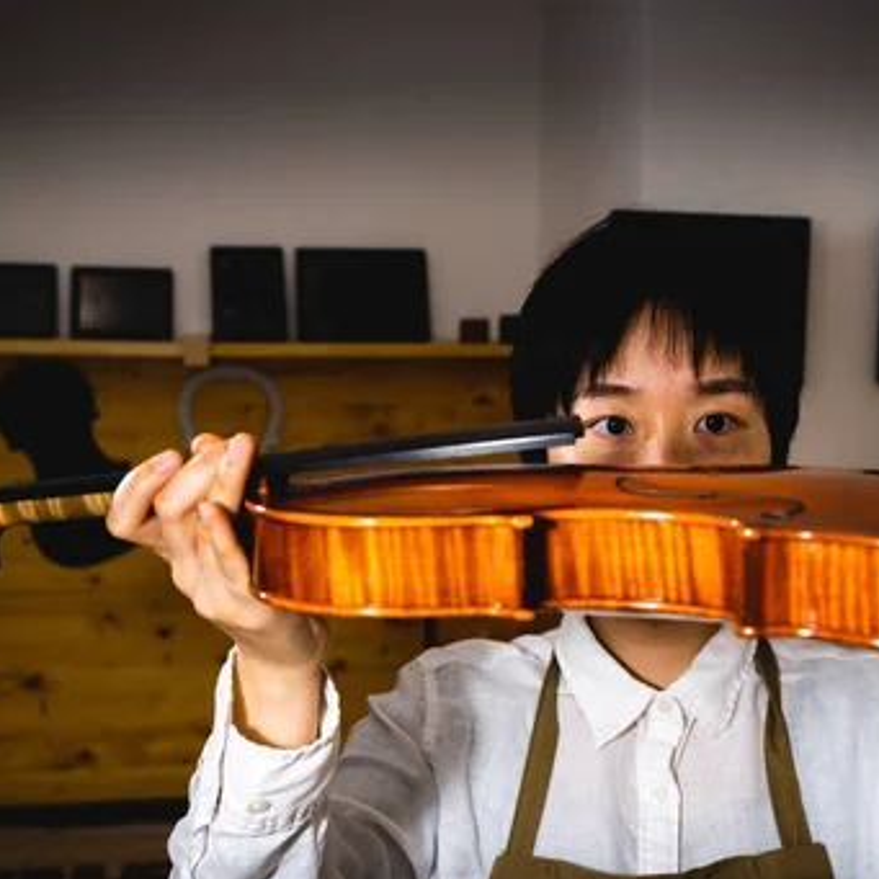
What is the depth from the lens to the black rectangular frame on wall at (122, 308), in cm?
254.9
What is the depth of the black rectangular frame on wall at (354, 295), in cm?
260.0
